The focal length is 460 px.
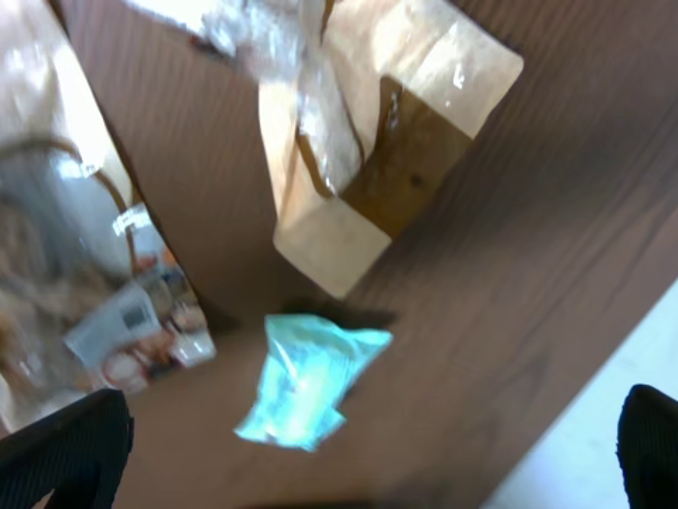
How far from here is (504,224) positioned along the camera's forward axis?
1.092 ft

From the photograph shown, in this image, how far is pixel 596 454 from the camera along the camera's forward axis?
469 mm

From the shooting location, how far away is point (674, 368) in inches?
16.57

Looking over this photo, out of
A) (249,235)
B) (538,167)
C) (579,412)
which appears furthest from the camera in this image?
(579,412)

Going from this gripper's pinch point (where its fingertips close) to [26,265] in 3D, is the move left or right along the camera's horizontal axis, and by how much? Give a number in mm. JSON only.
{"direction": "left", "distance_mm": 144}

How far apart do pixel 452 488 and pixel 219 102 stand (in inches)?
19.95

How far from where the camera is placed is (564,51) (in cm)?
27.0

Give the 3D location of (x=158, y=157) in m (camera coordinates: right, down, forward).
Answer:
(-0.093, -0.050, 0.239)

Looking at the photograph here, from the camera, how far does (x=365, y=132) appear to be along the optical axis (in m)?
0.221

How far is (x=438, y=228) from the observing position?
0.317 m

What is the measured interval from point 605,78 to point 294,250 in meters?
0.229

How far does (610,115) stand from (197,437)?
38.5 cm

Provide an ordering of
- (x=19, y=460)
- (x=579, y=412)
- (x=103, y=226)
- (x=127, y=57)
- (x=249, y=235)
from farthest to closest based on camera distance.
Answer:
(x=579, y=412) → (x=249, y=235) → (x=103, y=226) → (x=127, y=57) → (x=19, y=460)

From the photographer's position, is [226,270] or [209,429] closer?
[226,270]

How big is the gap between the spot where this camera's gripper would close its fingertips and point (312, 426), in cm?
24.0

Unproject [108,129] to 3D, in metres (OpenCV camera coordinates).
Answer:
(-0.113, -0.061, 0.225)

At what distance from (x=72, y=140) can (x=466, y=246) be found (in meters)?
0.253

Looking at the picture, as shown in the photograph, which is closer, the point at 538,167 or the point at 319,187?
the point at 319,187

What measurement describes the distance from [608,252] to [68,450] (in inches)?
16.29

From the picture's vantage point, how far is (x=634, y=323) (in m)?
0.454

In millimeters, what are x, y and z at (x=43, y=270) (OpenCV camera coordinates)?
(-143, 8, 223)

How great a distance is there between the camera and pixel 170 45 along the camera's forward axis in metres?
0.213

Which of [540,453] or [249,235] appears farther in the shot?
[540,453]

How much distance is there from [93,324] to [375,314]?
0.611ft

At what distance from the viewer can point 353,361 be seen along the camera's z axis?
1.023 ft

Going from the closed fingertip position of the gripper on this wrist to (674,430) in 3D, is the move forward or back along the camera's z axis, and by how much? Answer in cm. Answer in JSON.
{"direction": "back", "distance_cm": 1.9}

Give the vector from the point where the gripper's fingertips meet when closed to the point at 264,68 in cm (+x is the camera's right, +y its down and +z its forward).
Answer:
(-2.8, -10.2, 7.3)
